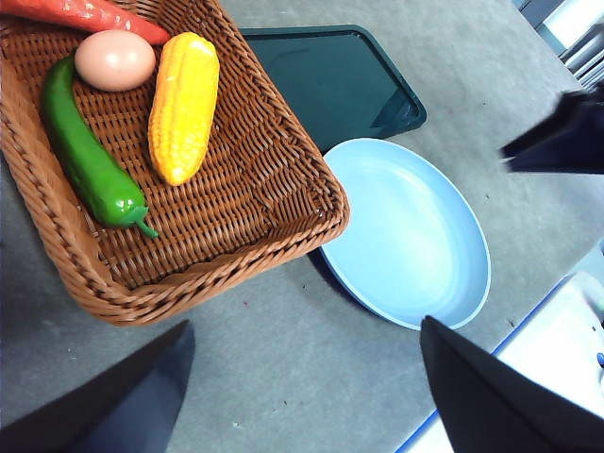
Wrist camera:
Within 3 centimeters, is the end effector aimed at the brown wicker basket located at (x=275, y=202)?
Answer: Nope
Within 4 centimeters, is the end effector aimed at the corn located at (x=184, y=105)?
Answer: Nope
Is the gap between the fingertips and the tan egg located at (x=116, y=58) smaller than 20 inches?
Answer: Yep
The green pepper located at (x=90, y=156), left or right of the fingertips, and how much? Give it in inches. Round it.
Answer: Left 6 inches
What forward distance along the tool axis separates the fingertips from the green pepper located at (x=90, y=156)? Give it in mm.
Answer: 168 millimeters
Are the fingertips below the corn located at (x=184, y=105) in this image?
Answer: Yep
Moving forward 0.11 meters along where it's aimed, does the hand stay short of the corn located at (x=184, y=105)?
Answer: Yep
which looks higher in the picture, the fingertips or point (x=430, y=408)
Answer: The fingertips
